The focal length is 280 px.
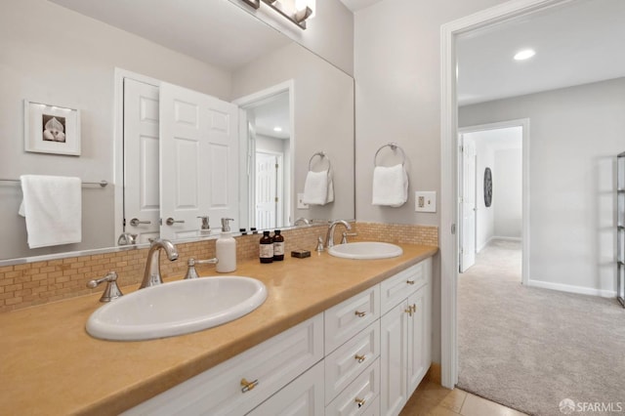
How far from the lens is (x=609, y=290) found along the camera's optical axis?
10.0 ft

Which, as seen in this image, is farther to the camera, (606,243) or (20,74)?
(606,243)

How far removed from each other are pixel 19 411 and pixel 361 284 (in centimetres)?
85

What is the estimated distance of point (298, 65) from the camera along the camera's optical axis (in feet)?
5.44

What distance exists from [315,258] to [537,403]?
143 cm

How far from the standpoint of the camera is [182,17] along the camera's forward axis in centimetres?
112

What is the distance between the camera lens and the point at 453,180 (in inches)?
65.2

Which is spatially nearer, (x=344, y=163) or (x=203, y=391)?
(x=203, y=391)

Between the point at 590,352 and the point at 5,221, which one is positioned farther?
the point at 590,352

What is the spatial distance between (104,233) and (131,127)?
364 millimetres

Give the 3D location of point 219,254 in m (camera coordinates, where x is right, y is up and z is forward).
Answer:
(-0.36, -0.18, 1.11)

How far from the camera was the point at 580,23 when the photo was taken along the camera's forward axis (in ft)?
6.98

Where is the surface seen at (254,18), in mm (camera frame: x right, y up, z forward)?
(-284, 930, 1395)

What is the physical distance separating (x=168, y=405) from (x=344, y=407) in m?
0.64

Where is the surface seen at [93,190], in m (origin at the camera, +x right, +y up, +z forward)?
(-0.68, 0.05, 0.89)

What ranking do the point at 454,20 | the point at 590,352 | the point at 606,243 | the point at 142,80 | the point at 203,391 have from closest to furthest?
the point at 203,391 < the point at 142,80 < the point at 454,20 < the point at 590,352 < the point at 606,243

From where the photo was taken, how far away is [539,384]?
1.67m

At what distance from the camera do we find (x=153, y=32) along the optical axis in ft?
3.40

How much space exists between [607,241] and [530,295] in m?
0.97

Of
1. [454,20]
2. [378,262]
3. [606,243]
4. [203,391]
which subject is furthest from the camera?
[606,243]

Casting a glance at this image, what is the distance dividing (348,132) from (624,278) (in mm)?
3316

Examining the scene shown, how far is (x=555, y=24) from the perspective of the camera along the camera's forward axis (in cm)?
215

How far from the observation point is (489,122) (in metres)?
3.73
